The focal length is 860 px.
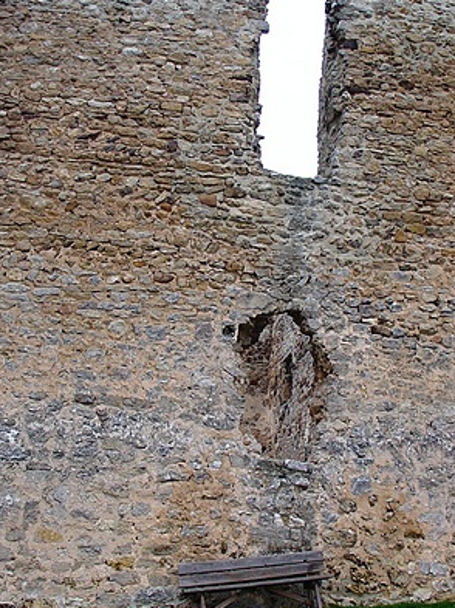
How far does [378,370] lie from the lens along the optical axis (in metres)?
7.75

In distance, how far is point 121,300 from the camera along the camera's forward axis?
24.8ft

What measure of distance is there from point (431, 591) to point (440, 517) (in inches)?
24.6

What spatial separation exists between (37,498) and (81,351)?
4.14 ft

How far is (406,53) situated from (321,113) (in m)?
1.08

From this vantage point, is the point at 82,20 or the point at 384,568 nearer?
the point at 384,568

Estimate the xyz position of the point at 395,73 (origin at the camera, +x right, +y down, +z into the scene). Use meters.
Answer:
(1.73, -2.38, 8.82)

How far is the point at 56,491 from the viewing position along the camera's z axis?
22.7ft

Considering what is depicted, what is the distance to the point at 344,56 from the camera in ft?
28.8

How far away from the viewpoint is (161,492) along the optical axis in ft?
23.2

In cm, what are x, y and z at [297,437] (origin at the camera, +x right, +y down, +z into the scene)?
(79, 150, 966)

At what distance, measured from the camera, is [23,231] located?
7.65 meters

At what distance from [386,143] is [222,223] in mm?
1932

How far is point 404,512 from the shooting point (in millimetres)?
7343

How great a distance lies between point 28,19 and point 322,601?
601cm

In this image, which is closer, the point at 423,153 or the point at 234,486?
the point at 234,486

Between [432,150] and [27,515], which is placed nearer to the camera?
[27,515]

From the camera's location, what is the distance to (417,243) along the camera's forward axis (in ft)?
27.0

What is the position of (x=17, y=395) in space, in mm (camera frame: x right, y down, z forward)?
(-1731, 754, 7162)

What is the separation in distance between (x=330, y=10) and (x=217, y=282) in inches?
137

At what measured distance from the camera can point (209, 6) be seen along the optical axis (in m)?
8.70
